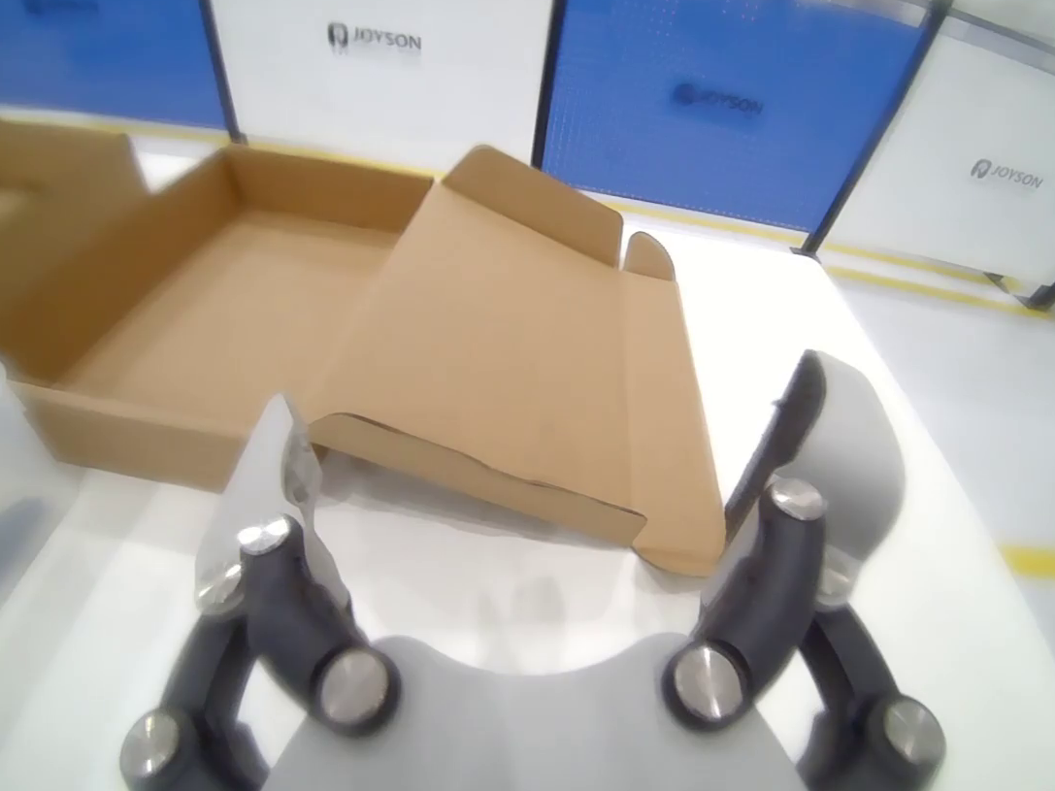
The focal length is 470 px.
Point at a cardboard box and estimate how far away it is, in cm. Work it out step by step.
Pixel: (462, 334)
Opposite edges: (53, 266), (695, 379)
Apparent size = √((695 − 53)² + (379 − 266)²) = 652 px
Actual size ≈ 48.7 cm
Depth = focal length × actual size ÷ apparent size = 470 × 48.7 ÷ 652 = 35.1 cm
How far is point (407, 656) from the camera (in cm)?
6.2
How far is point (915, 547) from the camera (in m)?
0.320
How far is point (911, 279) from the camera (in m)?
2.526
